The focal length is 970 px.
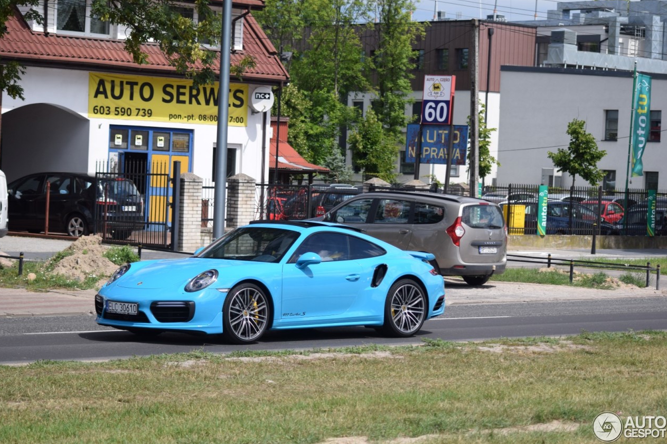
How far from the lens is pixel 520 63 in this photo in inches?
2840

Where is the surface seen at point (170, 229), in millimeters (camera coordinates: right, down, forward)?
(-4293, 194, 25432)

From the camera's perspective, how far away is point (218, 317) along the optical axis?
10.4 meters

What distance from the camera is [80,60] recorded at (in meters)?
28.9

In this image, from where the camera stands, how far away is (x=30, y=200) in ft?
86.9

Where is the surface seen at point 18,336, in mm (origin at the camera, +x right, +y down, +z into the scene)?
(-3596, 1309, 11043)

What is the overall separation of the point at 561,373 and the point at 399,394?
7.00 feet

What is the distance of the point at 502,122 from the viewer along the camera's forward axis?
6670cm

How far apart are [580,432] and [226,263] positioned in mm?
5430

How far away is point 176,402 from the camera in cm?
696

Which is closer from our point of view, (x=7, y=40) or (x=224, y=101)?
(x=224, y=101)

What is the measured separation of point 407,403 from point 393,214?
11.9m

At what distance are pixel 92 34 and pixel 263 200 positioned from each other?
810cm

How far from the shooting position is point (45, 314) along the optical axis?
1334 cm

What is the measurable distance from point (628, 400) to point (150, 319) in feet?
16.7

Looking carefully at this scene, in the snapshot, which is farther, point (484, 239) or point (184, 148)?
point (184, 148)

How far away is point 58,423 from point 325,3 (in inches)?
2439

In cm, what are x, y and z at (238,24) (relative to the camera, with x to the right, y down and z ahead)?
(-312, -652, 3193)

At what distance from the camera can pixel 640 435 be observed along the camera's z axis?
20.2 feet

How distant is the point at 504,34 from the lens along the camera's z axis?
70.5 metres

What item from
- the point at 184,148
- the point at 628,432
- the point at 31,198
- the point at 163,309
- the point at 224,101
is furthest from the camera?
the point at 184,148

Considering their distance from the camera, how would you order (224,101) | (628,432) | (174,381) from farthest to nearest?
(224,101) → (174,381) → (628,432)

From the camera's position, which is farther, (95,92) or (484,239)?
(95,92)
